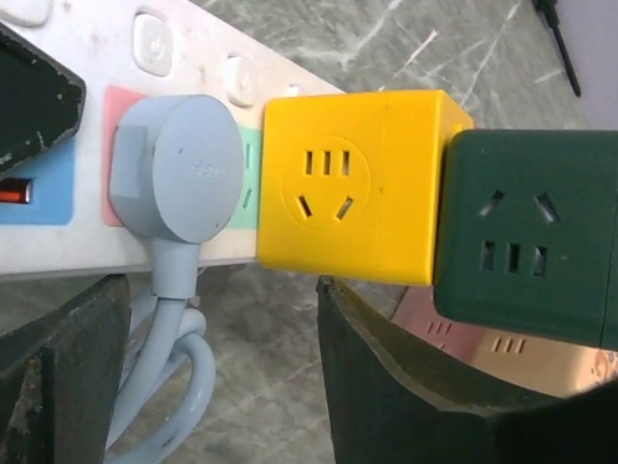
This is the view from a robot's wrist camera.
**Question:** A curtain drawn sideways across the camera's view hides the yellow cube adapter sooner than the grey-blue plug. Was it drawn from the right or left?
**Answer:** right

**Question:** Suppose the image is rotated 180 degrees. Which of the white power strip or the yellow cube adapter would end up nearer the bottom edge?
**Answer:** the white power strip

**Question:** Which direction, left or right, is a sideways-moving arm going if it passes over the grey-blue plug before the white power strip?
**Answer:** left

**Question:** Sorting the white power strip and the yellow cube adapter by pixel row counted from the top, smallest first, which ends up first in the list: the white power strip or the yellow cube adapter?
**Answer:** the white power strip

**Question:** Which side of the yellow cube adapter, left or right, should a spoon go if it must sit between the yellow cube adapter and the white power strip in the picture?
**Answer:** left

